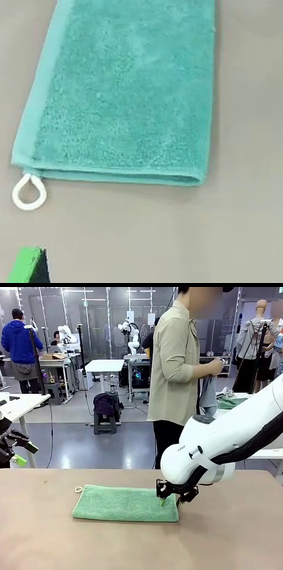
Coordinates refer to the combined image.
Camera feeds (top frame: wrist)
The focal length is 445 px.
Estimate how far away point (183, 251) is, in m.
0.35
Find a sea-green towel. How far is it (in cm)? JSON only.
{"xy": [131, 50], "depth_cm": 44.1}
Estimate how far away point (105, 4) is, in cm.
46.8
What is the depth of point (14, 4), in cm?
46.6
